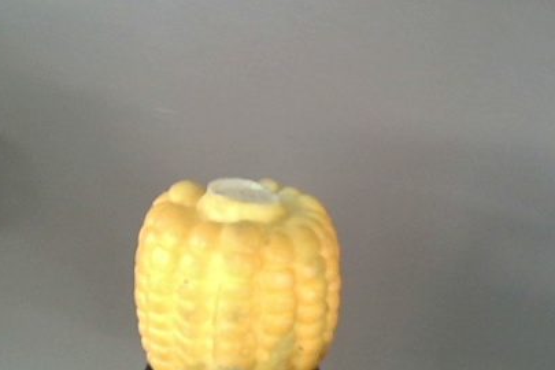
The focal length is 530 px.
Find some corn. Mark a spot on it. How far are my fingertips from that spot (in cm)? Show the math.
Where the fingertips would meet: at (239, 369), depth ≈ 16.4 cm
Corn: at (236, 262), depth ≈ 11.8 cm
Forward = object depth - fingertip depth = 11.8 - 16.4 = -4.6 cm
Right of the fingertips ≈ 0.2 cm
Down from the fingertips ≈ -4.1 cm
Total distance = sqrt(forward^2 + right^2 + down^2) = sqrt((-4.6)^2 + 0.2^2 + (-4.1)^2) = 6.2 cm
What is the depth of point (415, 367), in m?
0.34
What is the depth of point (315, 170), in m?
0.32
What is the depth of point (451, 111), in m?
0.30
